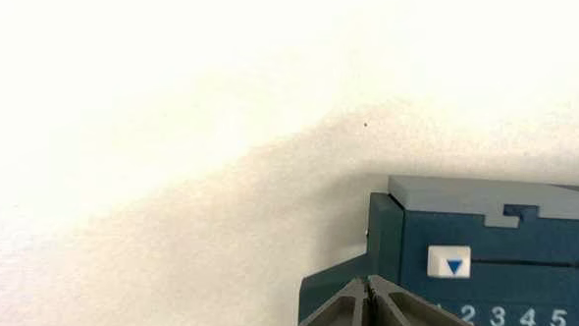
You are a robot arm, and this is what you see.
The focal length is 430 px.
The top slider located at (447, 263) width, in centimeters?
2.0
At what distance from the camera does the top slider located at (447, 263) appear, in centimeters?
19.7
